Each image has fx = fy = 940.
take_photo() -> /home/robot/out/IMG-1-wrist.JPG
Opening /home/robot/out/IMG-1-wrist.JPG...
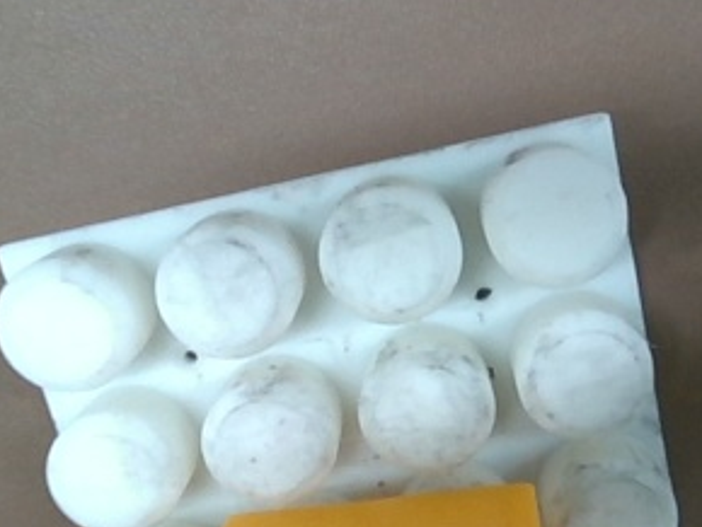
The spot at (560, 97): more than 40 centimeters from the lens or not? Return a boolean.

False

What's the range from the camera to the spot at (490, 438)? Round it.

The camera is separated from the spot at (490, 438) by 19 centimeters.

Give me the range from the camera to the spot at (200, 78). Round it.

The range from the camera to the spot at (200, 78) is 19 centimeters.

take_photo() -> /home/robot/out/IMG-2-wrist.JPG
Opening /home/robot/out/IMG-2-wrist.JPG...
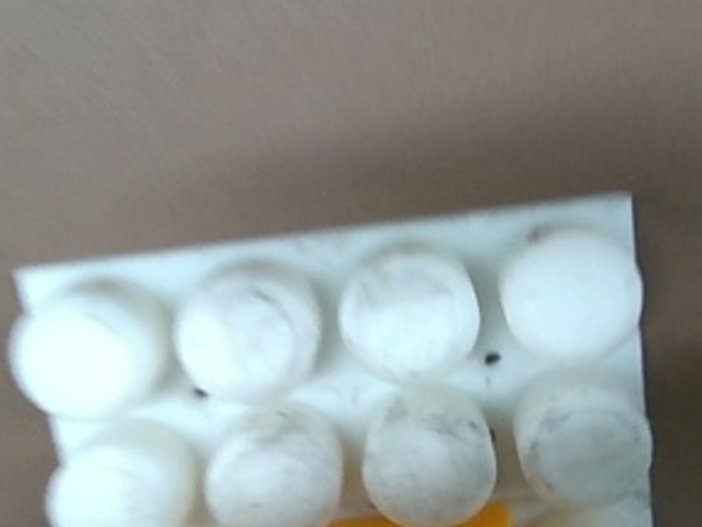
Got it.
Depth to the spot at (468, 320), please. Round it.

The camera's distance to the spot at (468, 320) comes out to 17 centimeters.

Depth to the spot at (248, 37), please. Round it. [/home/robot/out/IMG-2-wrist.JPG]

In camera coordinates, the spot at (248, 37) has a depth of 19 centimeters.

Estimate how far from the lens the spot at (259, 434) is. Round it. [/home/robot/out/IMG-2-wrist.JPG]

Relative to the camera, the spot at (259, 434) sits at a depth of 17 centimeters.

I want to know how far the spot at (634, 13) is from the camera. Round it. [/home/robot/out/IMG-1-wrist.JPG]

The depth of the spot at (634, 13) is 18 centimeters.

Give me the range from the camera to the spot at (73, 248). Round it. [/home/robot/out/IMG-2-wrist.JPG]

From where the picture was taken, the spot at (73, 248) is about 20 centimeters away.

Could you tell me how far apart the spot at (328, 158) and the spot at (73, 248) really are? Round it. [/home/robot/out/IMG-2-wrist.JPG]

Measured in 3D, the distance from the spot at (328, 158) to the spot at (73, 248) is 6 centimeters.

